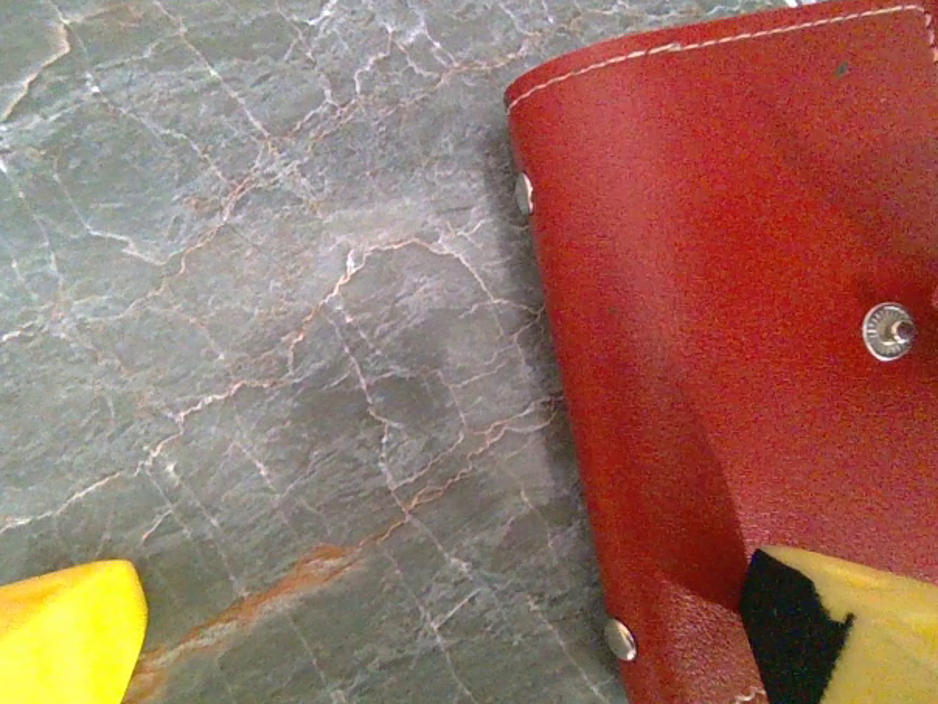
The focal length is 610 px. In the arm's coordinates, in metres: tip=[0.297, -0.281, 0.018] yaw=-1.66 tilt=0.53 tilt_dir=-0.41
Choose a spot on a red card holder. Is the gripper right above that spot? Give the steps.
Red card holder: pixel (732, 173)
Where the gripper would land: (432, 565)
Offset right in the picture ≈ 0.042 m
Offset up in the picture ≈ 0.060 m
Picture right, in the arm's axes = (cos(yaw), sin(yaw)) = (cos(-1.66), sin(-1.66)) = (-0.089, -0.996)
Picture up, in the arm's axes = (-sin(yaw), cos(yaw)) = (0.996, -0.089)
Move = offset right × picture right + offset up × picture up = 0.042 × (-0.089, -0.996) + 0.060 × (0.996, -0.089) = (0.056, -0.047) m
Target = tip + move = (0.297, -0.281) + (0.056, -0.047) = (0.353, -0.328) m
Distance to move = √(0.056² + (-0.047)²) = 0.073 m
Lined up (within 0.02 m)? 0.073 ≥ 0.02, so no
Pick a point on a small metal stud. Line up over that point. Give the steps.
Small metal stud: pixel (621, 644)
Where the gripper would land: (432, 565)
Offset right in the picture ≈ 0.028 m
Offset up in the picture ≈ -0.011 m
Picture right, in the arm's axes = (cos(yaw), sin(yaw)) = (cos(-1.66), sin(-1.66)) = (-0.089, -0.996)
Picture up, in the arm's axes = (-sin(yaw), cos(yaw)) = (0.996, -0.089)
Move = offset right × picture right + offset up × picture up = 0.028 × (-0.089, -0.996) + (-0.011) × (0.996, -0.089) = (-0.013, -0.027) m
Target = tip + move = (0.297, -0.281) + (-0.013, -0.027) = (0.284, -0.308) m
Distance to move = √((-0.013)² + (-0.027)²) = 0.030 m
Already lined up (within 0.02 m)? 0.030 ≥ 0.02, so no
